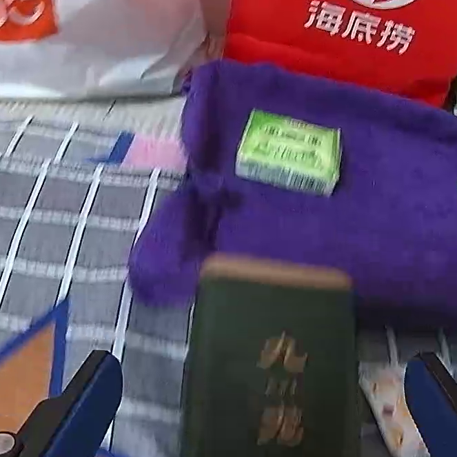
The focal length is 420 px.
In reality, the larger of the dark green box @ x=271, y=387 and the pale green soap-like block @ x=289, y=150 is the dark green box.
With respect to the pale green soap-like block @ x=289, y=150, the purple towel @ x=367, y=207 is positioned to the right in the frame.
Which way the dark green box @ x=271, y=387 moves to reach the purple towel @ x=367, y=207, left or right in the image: right.
